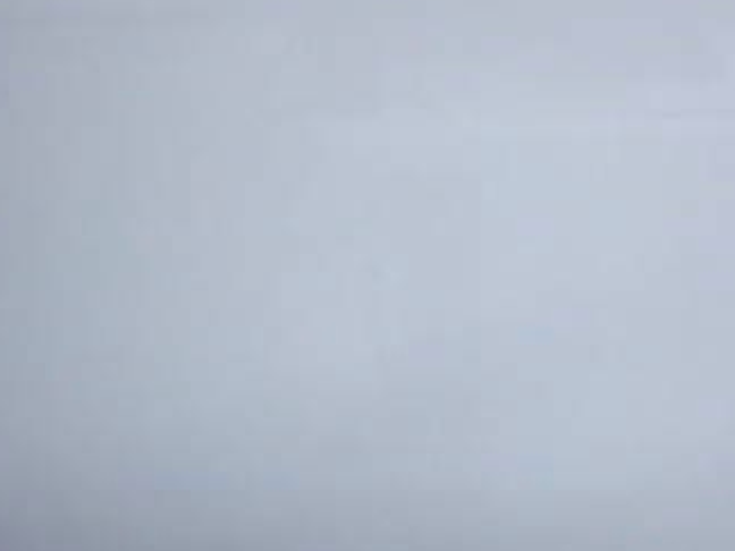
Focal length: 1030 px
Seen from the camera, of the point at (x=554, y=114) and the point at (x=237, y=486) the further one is the point at (x=237, y=486).
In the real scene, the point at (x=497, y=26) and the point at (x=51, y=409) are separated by 0.238 m, point to point.
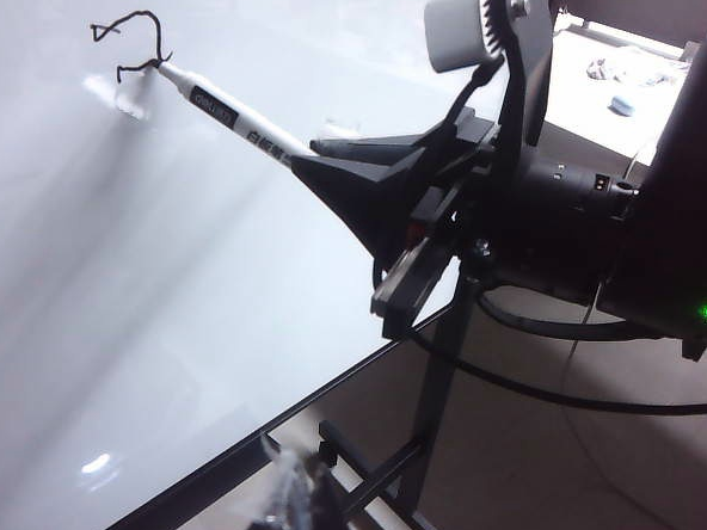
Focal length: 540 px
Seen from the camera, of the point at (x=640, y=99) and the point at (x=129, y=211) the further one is the point at (x=640, y=99).
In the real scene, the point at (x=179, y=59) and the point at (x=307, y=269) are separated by 0.220 m, point to point.
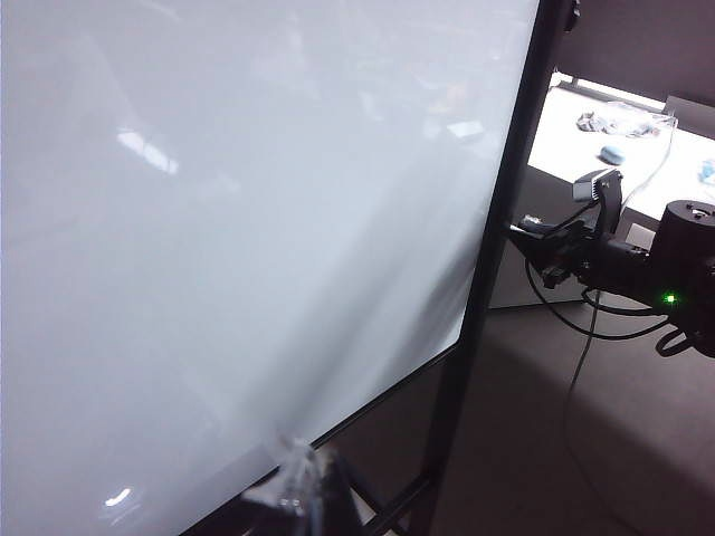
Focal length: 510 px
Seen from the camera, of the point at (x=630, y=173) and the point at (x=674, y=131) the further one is the point at (x=674, y=131).
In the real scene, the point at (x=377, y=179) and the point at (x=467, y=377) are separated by 0.465 m, point to point.
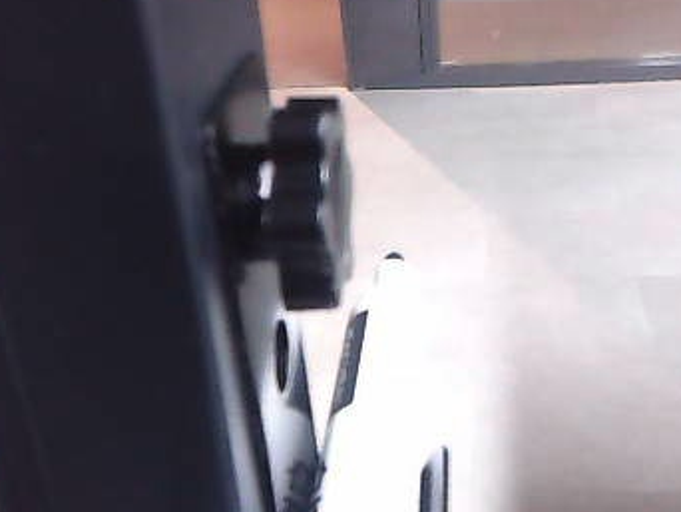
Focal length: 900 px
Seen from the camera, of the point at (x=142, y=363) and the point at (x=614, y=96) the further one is the point at (x=614, y=96).
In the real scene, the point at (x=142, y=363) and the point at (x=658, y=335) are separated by 1.603 m, point to point.
